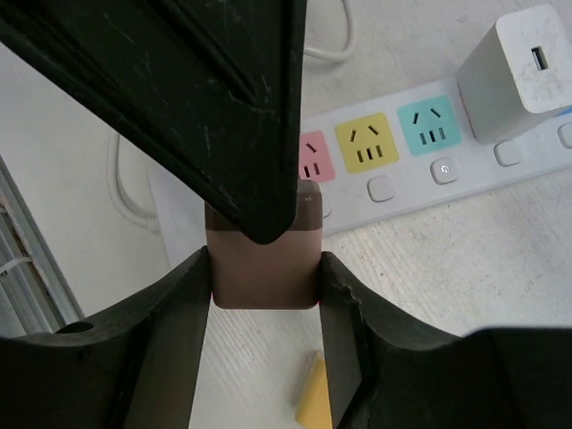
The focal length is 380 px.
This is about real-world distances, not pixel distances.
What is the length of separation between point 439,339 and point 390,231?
0.674 ft

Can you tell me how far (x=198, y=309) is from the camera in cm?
12.0

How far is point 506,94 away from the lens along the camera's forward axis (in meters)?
0.200

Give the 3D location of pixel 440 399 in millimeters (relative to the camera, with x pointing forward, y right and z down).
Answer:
(45, 18, 22)

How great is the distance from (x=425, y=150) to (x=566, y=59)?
82 mm

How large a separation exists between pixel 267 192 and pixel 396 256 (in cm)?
19.3

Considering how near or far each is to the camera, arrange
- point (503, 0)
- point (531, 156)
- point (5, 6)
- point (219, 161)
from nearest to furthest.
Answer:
point (5, 6), point (219, 161), point (531, 156), point (503, 0)

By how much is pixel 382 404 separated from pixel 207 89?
70 mm

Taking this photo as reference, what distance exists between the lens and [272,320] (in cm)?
26.7

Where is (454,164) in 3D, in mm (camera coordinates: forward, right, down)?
(241, 106, -31)

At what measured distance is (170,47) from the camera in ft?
0.257

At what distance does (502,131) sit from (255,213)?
0.186m

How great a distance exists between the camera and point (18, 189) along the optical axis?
0.943ft

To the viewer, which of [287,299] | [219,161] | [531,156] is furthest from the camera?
[531,156]

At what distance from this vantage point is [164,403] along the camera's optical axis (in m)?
0.088

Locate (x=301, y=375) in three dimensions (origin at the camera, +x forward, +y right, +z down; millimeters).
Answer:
(262, 11, 111)

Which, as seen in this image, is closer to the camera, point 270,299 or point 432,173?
point 270,299

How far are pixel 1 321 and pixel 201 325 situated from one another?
0.786 feet

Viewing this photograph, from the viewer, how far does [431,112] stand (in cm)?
24.7

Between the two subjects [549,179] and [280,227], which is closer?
[280,227]

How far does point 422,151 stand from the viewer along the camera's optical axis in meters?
0.245

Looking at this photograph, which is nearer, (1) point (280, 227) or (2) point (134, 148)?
(1) point (280, 227)

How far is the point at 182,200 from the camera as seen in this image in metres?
0.248
